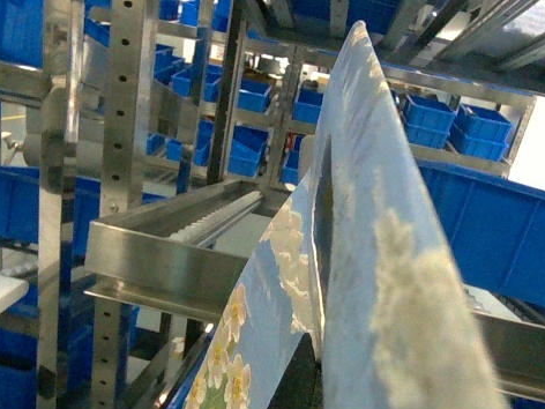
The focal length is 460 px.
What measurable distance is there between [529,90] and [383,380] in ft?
4.476

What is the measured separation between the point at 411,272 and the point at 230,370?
106mm

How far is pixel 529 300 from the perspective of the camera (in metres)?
0.716

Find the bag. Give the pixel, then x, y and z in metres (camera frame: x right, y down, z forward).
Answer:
(363, 335), at (0.014, 0.020, 0.069)

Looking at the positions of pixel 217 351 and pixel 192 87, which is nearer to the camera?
pixel 217 351

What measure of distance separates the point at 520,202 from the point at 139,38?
1.921 feet

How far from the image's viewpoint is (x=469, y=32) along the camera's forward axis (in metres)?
0.988

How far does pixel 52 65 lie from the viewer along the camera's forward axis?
60.4 centimetres

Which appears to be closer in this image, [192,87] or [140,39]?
[140,39]

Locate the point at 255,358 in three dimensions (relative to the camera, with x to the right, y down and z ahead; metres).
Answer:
(-0.005, 0.046, 0.136)

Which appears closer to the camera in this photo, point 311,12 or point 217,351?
point 217,351

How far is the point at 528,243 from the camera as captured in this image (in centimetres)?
69.0

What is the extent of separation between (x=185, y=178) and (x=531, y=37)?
2.871 feet

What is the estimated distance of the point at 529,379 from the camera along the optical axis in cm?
54.1

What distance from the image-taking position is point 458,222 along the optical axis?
0.696m

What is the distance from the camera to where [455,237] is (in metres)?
0.700

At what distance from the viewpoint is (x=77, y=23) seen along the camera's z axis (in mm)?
612

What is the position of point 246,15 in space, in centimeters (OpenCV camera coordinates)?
(-5.9, -42.0, 106.4)
